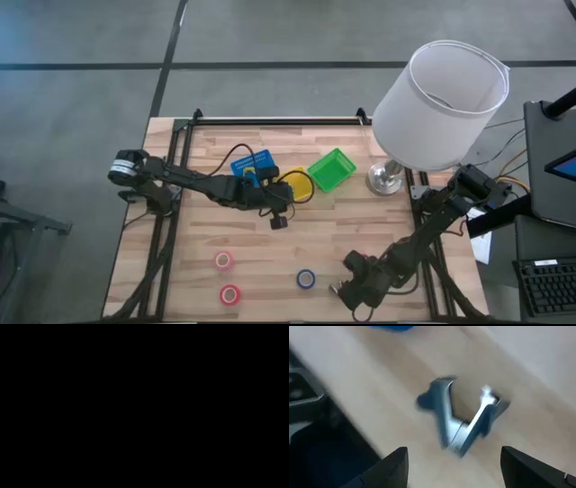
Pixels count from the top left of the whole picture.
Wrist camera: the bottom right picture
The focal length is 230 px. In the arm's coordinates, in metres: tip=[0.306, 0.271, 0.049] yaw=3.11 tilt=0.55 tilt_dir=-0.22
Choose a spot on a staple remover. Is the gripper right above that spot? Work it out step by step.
Staple remover: at (462, 422)
Going straight down, the gripper lands at: (488, 434)
Offset right in the picture: about -0.016 m
Offset up in the picture: about 0.007 m
Picture right, in the arm's axes = (cos(yaw), sin(yaw)) = (cos(3.11), sin(3.11)) = (-1.000, 0.032)
Picture up, in the arm's axes = (-sin(yaw), cos(yaw)) = (-0.032, -1.000)
Move = offset right * picture right + offset up * picture up = -0.016 * (-1.000, 0.032) + 0.007 * (-0.032, -1.000) = (0.016, -0.008) m
Target = tip + move = (0.306, 0.271) + (0.016, -0.008) = (0.322, 0.263) m
Distance to move = sqrt(0.016^2 + (-0.008)^2) = 0.018 m
Lined up (within 0.02 m)? 0.018 < 0.02, so yes
